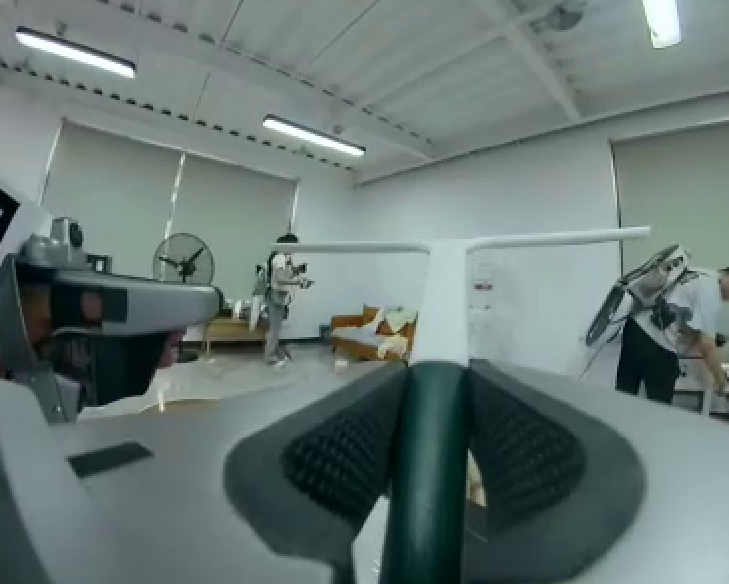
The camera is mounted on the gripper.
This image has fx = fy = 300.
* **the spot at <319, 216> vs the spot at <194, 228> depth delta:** 2.6 ft
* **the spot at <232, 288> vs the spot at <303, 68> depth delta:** 7.0 ft
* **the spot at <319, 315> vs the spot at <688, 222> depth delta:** 11.3 ft
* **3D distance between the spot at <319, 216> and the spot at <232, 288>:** 5.6 ft
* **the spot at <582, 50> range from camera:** 4.3 ft
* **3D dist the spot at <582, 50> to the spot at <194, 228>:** 15.8 ft
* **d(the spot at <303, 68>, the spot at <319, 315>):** 11.7 ft
